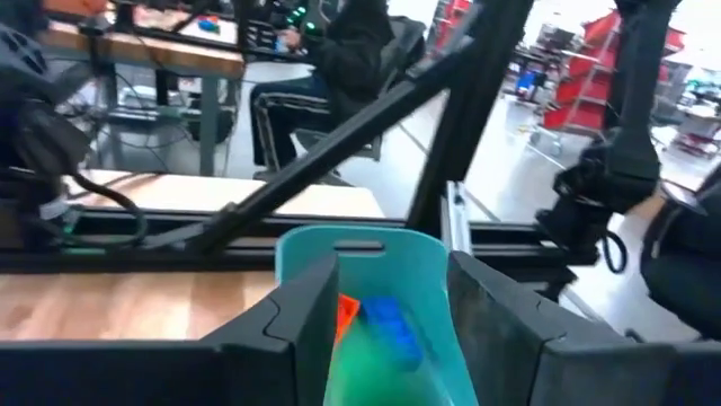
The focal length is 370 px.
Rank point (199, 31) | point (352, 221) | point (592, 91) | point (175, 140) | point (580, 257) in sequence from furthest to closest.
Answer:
point (592, 91) → point (175, 140) → point (199, 31) → point (580, 257) → point (352, 221)

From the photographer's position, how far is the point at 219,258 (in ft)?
1.132

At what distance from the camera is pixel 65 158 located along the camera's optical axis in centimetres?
26.9

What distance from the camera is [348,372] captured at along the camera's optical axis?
0.891ft

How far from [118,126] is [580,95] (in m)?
3.737

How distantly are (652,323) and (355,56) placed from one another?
1704mm

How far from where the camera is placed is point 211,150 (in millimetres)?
1483

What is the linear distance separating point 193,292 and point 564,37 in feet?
14.253

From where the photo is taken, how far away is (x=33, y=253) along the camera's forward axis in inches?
11.45

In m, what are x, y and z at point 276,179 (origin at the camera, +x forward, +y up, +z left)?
(0.324, 0.023, 0.076)

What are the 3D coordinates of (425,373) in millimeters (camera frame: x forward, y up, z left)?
(284, -131, -49)

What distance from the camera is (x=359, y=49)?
47.87 inches

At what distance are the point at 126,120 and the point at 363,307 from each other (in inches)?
92.57

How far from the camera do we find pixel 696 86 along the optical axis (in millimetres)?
3527

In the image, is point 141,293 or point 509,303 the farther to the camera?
point 141,293

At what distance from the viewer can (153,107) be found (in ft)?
7.390

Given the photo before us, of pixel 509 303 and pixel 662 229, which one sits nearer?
pixel 509 303
